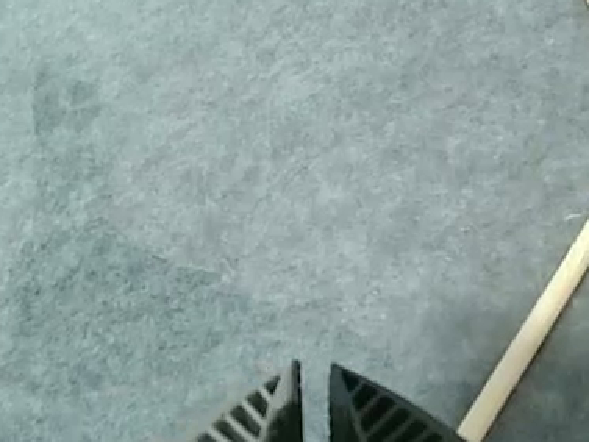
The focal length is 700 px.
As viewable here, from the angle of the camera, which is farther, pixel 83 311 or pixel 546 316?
pixel 83 311

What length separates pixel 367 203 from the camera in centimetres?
19.6

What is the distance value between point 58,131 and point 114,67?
3.1 cm

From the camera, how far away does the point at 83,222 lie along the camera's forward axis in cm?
24.3

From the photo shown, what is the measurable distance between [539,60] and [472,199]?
4.3 cm

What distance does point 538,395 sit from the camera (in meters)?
0.154

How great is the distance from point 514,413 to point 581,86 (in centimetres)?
8.6

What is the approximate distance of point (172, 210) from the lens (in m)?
0.227

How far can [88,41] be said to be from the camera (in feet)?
0.924

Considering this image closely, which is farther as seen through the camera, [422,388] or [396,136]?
[396,136]

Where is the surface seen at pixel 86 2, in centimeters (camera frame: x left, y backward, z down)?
(8.0, -29.2, -8.5)

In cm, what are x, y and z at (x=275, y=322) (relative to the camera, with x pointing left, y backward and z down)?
(0.5, -19.4, 2.8)

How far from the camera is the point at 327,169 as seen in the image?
207 mm

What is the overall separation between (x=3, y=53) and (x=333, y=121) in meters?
0.162

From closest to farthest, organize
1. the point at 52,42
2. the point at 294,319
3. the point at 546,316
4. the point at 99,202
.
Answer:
the point at 546,316 → the point at 294,319 → the point at 99,202 → the point at 52,42

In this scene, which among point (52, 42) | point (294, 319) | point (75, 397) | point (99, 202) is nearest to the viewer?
point (294, 319)

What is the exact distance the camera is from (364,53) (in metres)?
0.218

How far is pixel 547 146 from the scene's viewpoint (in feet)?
0.584

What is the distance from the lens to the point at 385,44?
0.707 ft

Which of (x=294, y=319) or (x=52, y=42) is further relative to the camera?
(x=52, y=42)

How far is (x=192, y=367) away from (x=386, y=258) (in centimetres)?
6.3

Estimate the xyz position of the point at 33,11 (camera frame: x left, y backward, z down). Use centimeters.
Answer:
(10.6, -30.6, -8.5)

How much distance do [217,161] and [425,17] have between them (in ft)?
0.253
